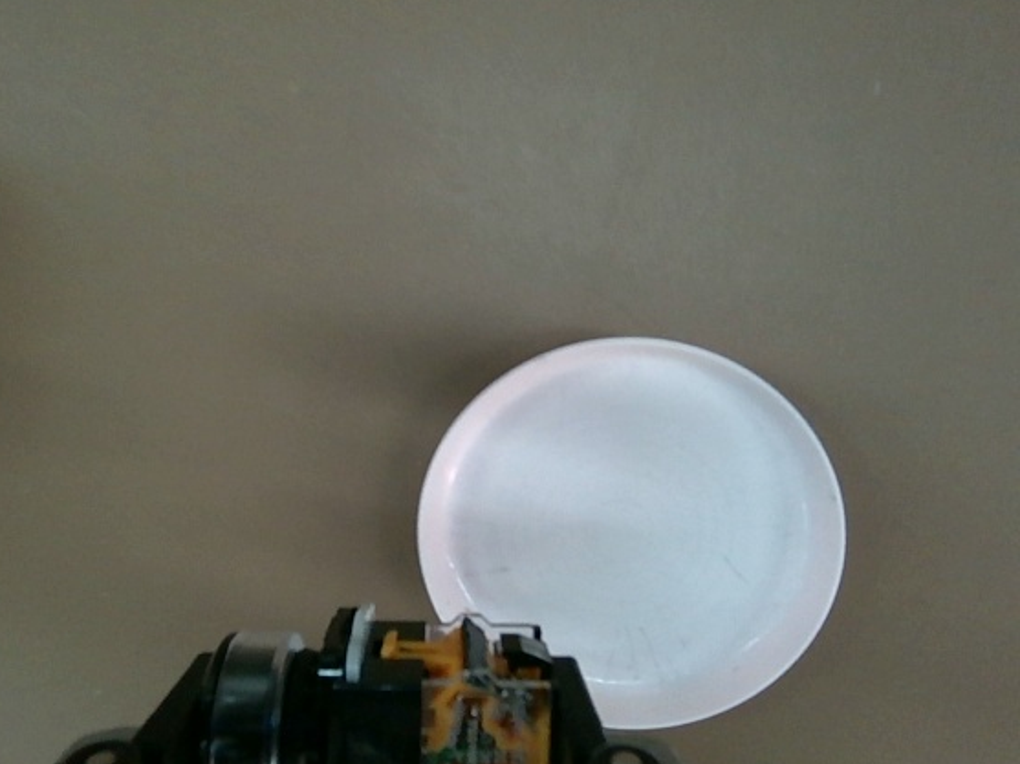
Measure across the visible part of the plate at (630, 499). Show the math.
Real span ≈ 18.2 cm
Opposite edges: (465, 410), (814, 637)
Span in pixels = √((814 − 465)² + (637 − 410)²) = 416 px
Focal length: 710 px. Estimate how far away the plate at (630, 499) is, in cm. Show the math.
Distance = focal length × real span / span in pixels = 710 × 18.2 / 416 = 31.1 cm
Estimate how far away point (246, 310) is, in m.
0.344
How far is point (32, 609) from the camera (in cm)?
40.7
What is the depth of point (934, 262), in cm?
28.6
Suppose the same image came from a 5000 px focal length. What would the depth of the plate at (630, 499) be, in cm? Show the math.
Distance = focal length × real span / span in pixels = 5000 × 18.2 / 416 = 218.8 cm
